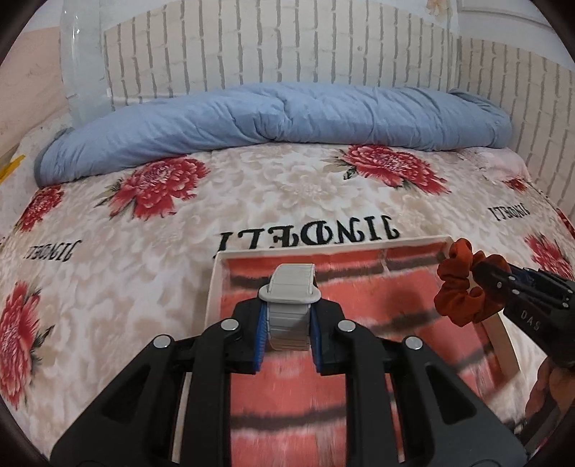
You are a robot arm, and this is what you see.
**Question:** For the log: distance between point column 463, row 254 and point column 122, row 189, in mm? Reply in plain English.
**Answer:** The real-world distance between point column 463, row 254 and point column 122, row 189 is approximately 650 mm.

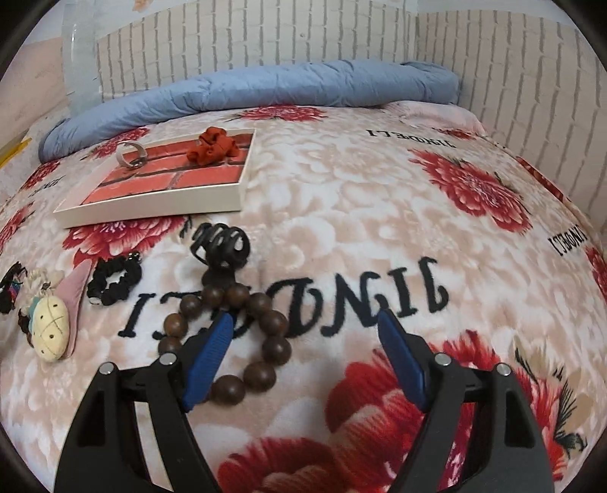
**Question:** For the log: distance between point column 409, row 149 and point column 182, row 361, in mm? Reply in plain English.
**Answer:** The real-world distance between point column 409, row 149 and point column 182, row 361 is approximately 519 mm.

